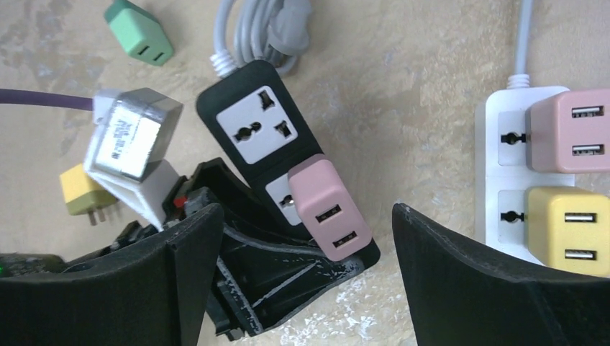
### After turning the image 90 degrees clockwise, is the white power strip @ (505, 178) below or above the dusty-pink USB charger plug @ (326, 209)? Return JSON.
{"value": "below"}

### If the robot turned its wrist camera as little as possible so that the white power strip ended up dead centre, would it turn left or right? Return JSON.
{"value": "right"}

